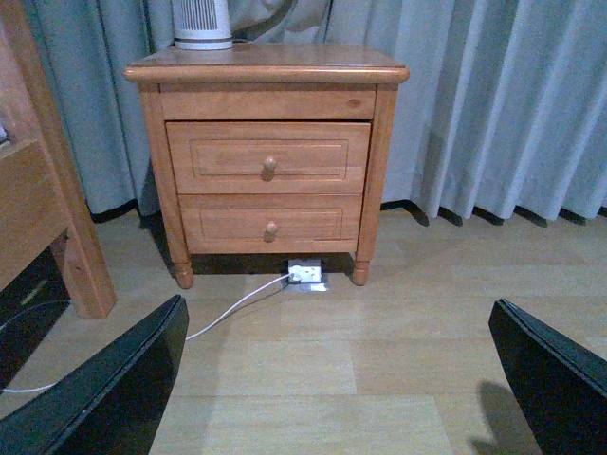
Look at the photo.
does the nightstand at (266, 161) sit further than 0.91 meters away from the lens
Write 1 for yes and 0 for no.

0

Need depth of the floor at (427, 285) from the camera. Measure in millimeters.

897 millimeters

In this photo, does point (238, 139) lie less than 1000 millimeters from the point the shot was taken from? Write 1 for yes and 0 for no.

1

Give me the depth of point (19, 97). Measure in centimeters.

53.9 centimeters

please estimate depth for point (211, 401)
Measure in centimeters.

62.8 centimeters

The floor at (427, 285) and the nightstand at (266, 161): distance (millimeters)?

488 millimeters

